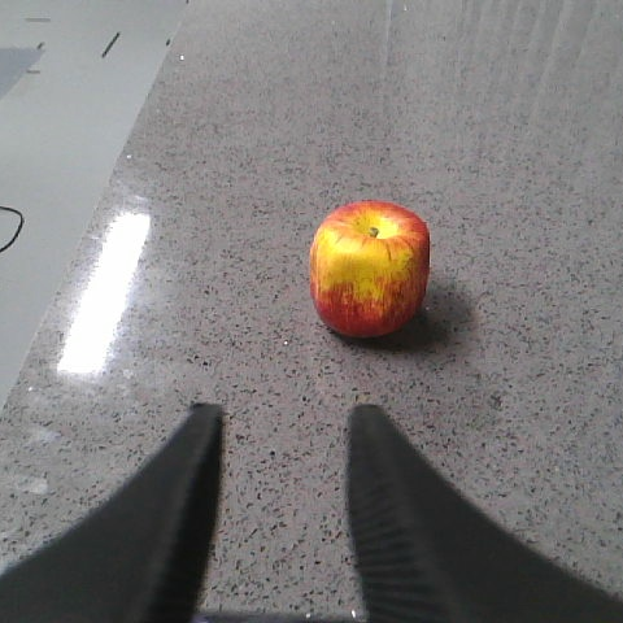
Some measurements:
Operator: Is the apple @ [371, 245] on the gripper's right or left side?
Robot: Right.
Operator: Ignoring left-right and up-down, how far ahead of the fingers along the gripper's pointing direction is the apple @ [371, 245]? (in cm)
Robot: 21.6 cm.
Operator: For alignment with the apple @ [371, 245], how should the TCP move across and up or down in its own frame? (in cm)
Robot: Right 4.6 cm and down 2.6 cm.
